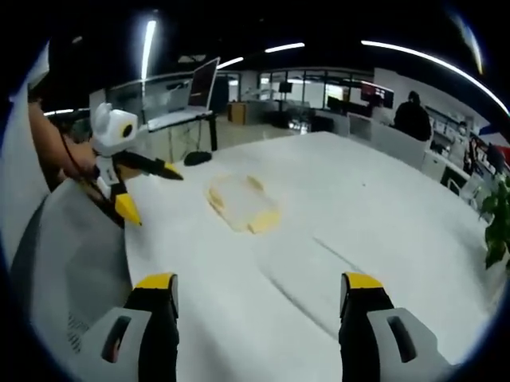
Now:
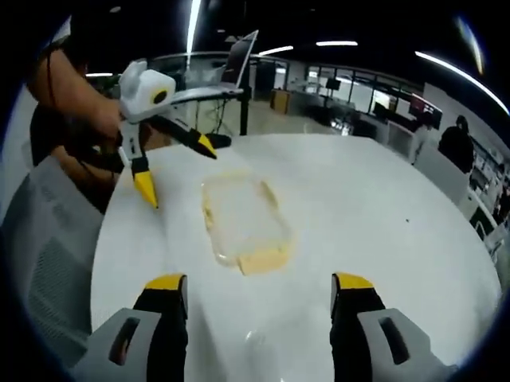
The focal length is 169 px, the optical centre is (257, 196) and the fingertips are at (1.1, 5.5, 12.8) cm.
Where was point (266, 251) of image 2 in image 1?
[264, 217]
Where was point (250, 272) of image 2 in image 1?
[257, 230]
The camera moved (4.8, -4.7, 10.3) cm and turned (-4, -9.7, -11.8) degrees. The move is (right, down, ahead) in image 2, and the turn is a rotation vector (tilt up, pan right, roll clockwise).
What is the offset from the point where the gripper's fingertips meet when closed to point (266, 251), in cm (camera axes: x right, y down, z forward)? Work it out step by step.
Same point in image 1: (264, 217)
Lens distortion: small
Corrected for the turn = (264, 217) rotated by (4, 9.7, 11.8) degrees = (289, 209)
Disparity in y = 209 - 251 = -42 px
Pixels from centre = 209 - 196 = 13 px
Depth = (focal length * move down - pixels from centre * move ahead) / disparity = (169 * (-4.7) - 13 * 10.3) / (-42) = (-794.3 - 133.9) / (-42) = -928.2 / (-42) = 22.1 cm
Right of the camera ~ 1.3 cm
Down from the camera ~ 7.5 cm
From the fingertips = (right, down, depth) - fingertips = (1.3, 7.5, 22.1) - (1.1, 5.5, 12.8) = (0.2, 2.0, 9.3) cm
Between the fingers? no
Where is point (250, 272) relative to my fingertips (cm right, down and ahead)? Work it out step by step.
Same point in image 1: (257, 230)
Lens distortion: too large to triangulate
Depth by eye ~ 18.7 cm
Right of the camera ~ -0.8 cm
Down from the camera ~ 9.1 cm
From the fingertips = (right, down, depth) - fingertips = (-0.8, 9.1, 18.7) - (1.1, 5.5, 12.8) = (-1.9, 3.6, 5.9) cm
Between the fingers? no
